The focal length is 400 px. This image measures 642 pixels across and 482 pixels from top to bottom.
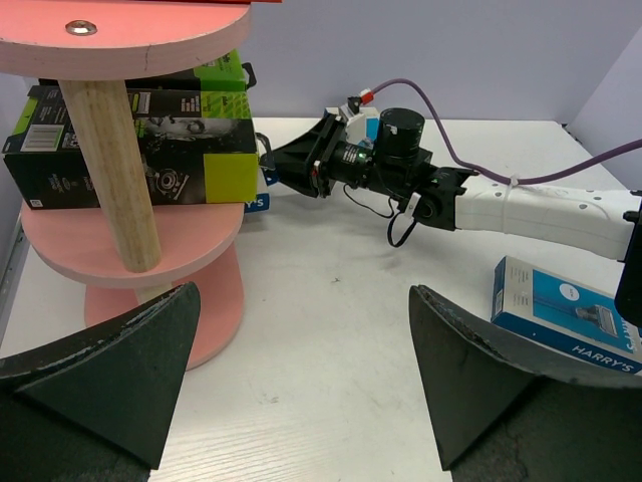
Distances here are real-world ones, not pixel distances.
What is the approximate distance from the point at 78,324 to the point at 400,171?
17.01 inches

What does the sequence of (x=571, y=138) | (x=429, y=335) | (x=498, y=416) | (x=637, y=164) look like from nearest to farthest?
1. (x=498, y=416)
2. (x=429, y=335)
3. (x=637, y=164)
4. (x=571, y=138)

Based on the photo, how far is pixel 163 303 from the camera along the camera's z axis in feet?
0.383

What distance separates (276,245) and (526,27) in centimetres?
67.3

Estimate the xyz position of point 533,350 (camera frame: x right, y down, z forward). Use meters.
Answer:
(0.047, 0.023, 0.085)

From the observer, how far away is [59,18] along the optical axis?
178 mm

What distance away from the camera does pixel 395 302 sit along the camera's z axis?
54.8 cm

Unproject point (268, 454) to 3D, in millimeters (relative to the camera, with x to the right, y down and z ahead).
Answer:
(-51, 213, 400)

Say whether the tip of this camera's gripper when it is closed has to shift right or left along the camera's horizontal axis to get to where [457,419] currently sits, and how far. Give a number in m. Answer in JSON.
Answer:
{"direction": "right", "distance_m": 0.040}

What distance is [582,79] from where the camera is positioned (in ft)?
2.995

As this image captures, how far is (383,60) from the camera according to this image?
764 mm

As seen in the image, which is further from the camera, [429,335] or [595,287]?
[595,287]

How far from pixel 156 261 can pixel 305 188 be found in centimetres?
32.1

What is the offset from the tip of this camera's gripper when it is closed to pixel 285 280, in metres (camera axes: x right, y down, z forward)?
(-0.041, 0.031, 0.395)

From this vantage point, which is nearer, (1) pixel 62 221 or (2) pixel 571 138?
(1) pixel 62 221

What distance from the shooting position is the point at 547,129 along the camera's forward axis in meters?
0.953

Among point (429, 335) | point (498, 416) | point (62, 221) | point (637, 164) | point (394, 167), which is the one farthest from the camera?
point (637, 164)

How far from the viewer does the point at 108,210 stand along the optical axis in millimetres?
241

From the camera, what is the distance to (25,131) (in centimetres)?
28.9

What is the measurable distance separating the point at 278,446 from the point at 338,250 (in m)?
0.283

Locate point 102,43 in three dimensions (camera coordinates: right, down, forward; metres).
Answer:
(-0.095, -0.089, 0.171)

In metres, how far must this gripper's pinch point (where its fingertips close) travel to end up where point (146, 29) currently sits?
0.147

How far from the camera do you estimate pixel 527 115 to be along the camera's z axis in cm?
96.2

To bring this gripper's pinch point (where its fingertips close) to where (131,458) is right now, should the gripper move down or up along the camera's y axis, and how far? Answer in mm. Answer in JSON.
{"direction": "down", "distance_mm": 35}

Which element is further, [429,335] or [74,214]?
[74,214]

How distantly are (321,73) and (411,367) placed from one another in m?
0.564

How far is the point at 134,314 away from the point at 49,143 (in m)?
0.248
